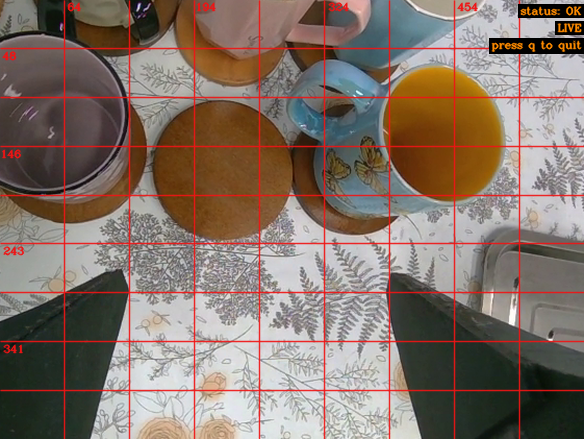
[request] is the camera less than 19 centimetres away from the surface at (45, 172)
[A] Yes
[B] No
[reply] [B] No
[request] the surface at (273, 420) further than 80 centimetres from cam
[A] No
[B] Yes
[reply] [A] No
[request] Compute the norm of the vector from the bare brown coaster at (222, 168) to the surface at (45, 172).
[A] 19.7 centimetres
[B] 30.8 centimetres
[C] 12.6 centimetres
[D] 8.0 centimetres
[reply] [C] 12.6 centimetres
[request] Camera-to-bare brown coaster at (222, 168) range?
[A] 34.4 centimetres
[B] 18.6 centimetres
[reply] [A] 34.4 centimetres
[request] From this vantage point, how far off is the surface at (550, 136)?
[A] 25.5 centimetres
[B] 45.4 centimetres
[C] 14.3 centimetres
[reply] [B] 45.4 centimetres
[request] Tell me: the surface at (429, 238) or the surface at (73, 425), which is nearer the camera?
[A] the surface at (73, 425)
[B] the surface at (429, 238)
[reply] [A] the surface at (73, 425)
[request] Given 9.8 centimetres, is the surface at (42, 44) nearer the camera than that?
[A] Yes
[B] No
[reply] [B] No
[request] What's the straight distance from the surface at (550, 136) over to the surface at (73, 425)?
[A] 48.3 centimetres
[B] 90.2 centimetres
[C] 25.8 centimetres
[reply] [A] 48.3 centimetres
